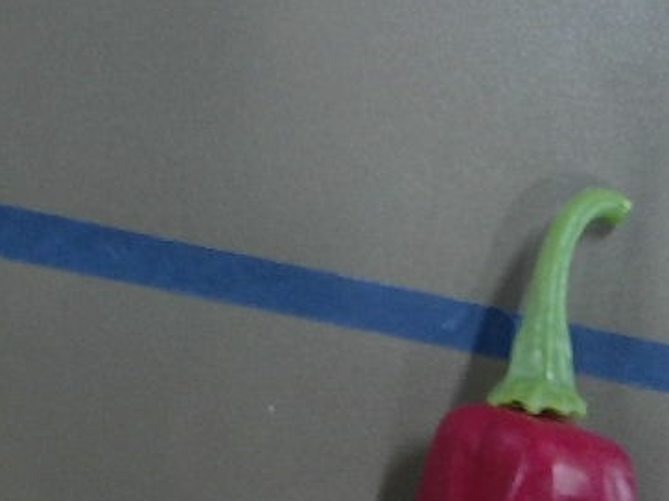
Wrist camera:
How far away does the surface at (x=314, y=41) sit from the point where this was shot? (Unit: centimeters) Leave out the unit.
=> 18
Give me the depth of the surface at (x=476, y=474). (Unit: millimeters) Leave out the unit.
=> 138
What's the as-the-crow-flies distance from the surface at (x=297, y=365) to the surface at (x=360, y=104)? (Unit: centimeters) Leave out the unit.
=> 5
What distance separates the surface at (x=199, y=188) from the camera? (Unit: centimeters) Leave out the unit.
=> 17
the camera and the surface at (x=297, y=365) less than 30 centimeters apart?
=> Yep
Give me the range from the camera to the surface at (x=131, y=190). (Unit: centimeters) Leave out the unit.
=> 17
